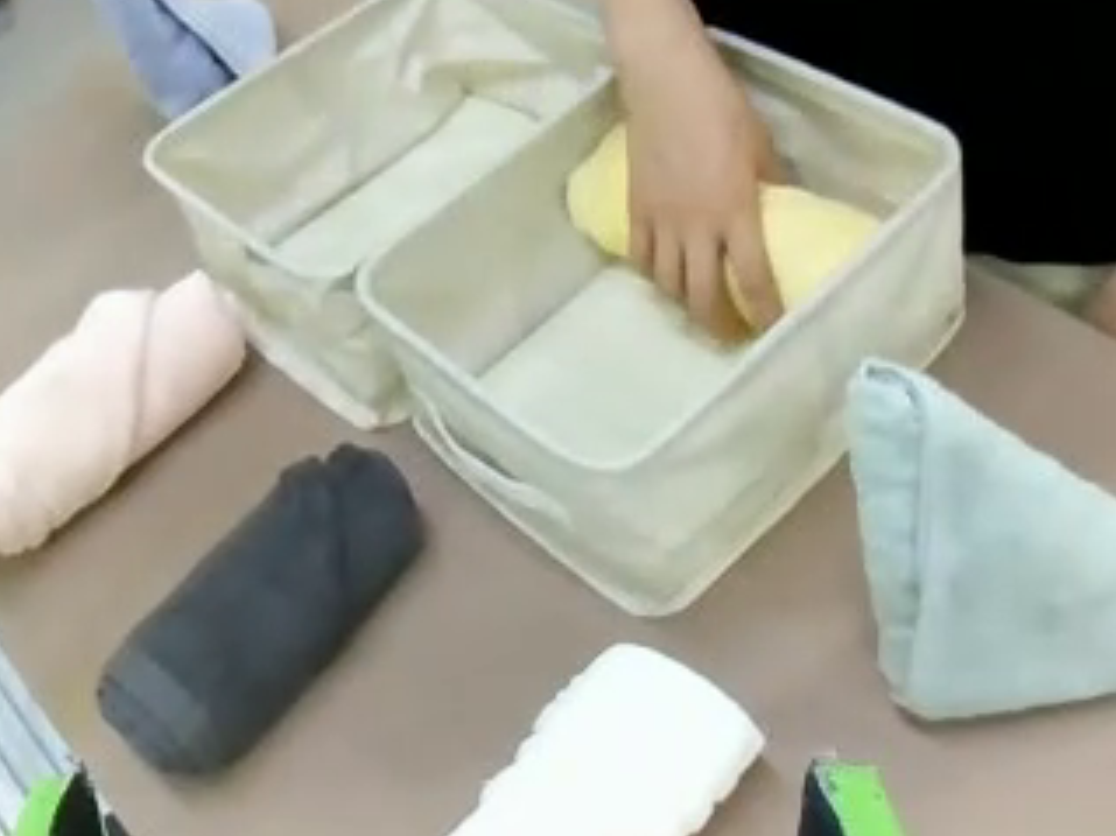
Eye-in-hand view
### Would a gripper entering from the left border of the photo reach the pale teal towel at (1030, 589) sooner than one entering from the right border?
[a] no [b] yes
a

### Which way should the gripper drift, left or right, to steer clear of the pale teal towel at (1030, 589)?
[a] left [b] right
a

